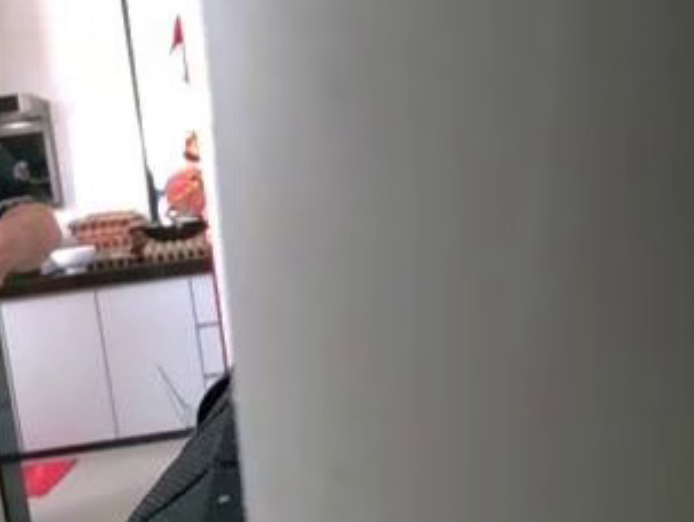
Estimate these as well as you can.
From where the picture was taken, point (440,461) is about 5.1cm away.
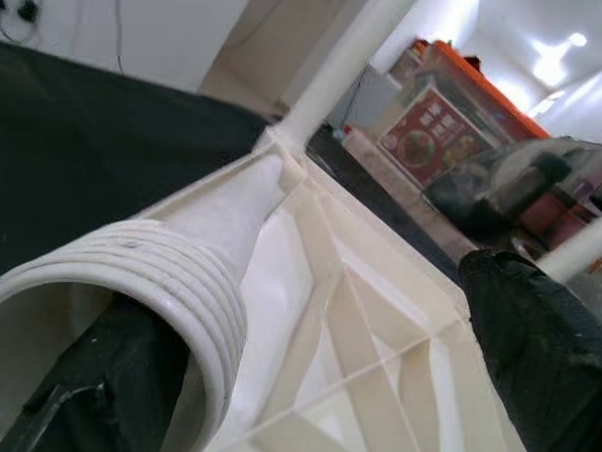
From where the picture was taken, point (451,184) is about 94.0cm away.
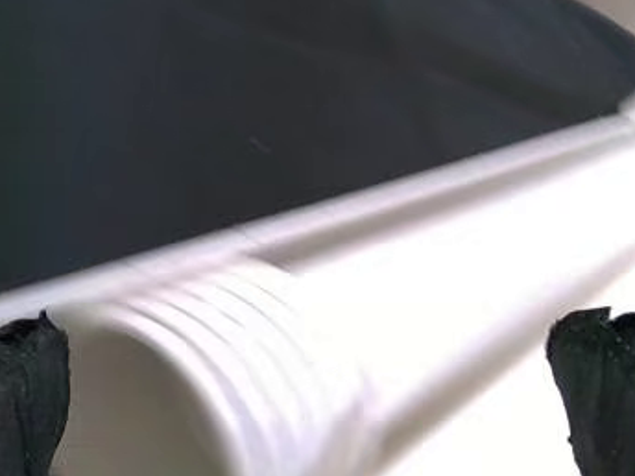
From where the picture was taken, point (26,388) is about 8.6cm away.
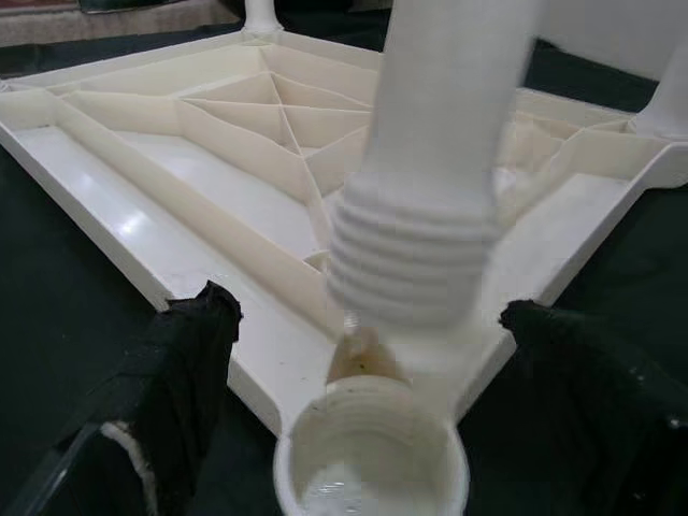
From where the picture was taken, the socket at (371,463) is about 13.4cm away.
